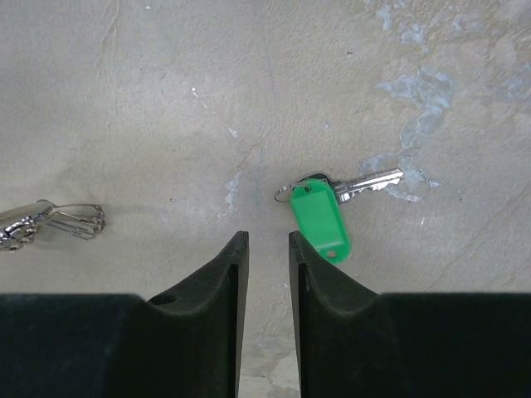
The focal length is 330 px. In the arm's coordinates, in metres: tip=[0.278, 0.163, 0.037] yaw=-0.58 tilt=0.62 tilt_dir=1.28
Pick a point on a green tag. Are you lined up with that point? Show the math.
Green tag: at (314, 203)
Going straight down, the gripper lands at: (278, 218)
Gap right in the image ≈ 0.018 m
Gap up in the image ≈ 0.011 m
Image right, in the arm's axes = (cos(yaw), sin(yaw)) = (cos(-0.58), sin(-0.58)) = (0.836, -0.548)
Image up, in the arm's axes = (-sin(yaw), cos(yaw)) = (0.548, 0.836)
Move = gap right × image right + gap up × image up = 0.018 × (0.836, -0.548) + 0.011 × (0.548, 0.836) = (0.021, -0.001) m
Target = tip + move = (0.278, 0.163) + (0.021, -0.001) = (0.299, 0.162) m
Length of the move = √(0.021² + (-0.001)²) = 0.021 m
Lined up (within 0.02 m)? 0.021 ≥ 0.02, so no
